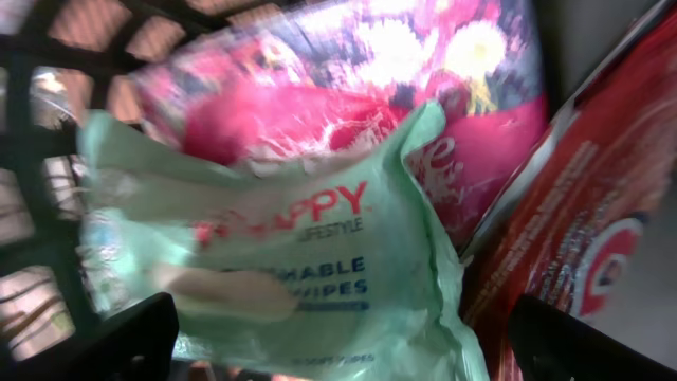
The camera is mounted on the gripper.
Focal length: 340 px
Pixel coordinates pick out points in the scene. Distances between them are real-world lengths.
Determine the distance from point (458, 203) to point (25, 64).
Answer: 12.6 cm.
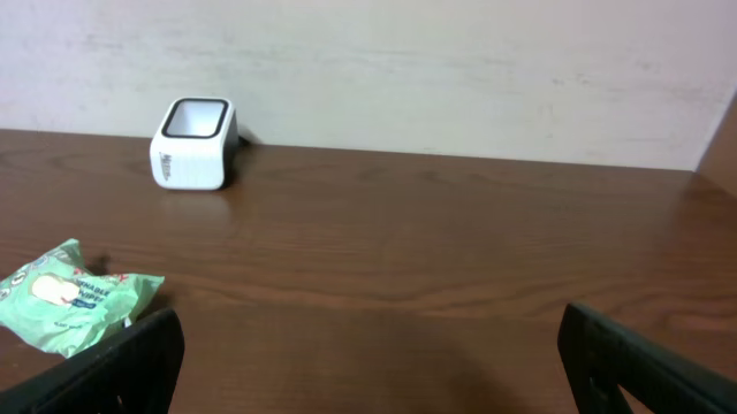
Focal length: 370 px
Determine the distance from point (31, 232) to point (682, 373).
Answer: 51.0 cm.
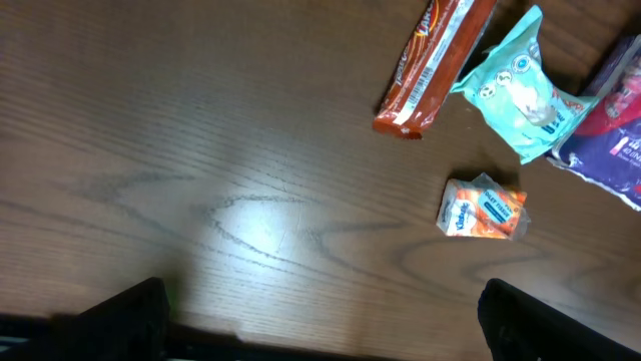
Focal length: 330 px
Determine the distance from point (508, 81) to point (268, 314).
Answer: 33.3 cm.
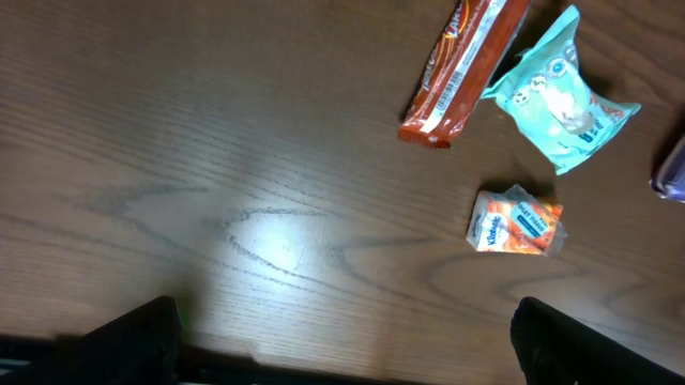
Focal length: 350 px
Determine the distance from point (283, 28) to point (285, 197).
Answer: 13.7 cm.
